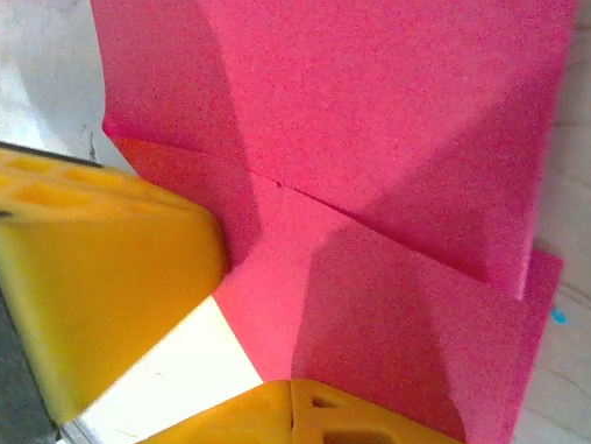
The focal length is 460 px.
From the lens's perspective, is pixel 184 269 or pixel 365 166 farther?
pixel 184 269

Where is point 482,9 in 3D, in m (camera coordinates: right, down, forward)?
(0.018, -0.021, 0.046)

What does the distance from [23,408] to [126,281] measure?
0.02 m

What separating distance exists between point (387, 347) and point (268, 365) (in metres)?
0.04

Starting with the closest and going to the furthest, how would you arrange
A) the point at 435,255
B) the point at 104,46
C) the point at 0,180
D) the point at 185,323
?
the point at 435,255
the point at 0,180
the point at 104,46
the point at 185,323

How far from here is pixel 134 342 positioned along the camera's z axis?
0.253ft

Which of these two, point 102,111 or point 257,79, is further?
point 102,111

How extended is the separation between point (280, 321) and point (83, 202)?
0.137 feet

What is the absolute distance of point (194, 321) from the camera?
115 millimetres

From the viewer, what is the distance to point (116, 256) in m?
0.07

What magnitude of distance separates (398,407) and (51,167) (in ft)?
0.27

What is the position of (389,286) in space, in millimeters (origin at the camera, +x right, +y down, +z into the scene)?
(13, 9, 65)

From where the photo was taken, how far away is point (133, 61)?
92 mm

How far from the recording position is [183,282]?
0.275 feet

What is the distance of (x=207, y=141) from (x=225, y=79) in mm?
13

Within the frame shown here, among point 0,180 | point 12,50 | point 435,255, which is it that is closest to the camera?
point 435,255

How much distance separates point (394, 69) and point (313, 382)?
5.9cm

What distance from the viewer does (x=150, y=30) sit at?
0.09 meters

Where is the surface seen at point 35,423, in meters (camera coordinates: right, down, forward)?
(-0.041, 0.032, 0.070)

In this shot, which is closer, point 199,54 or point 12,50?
point 199,54

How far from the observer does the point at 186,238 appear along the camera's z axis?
0.274 ft

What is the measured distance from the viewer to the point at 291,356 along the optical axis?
0.287 ft

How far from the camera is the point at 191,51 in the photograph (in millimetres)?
79
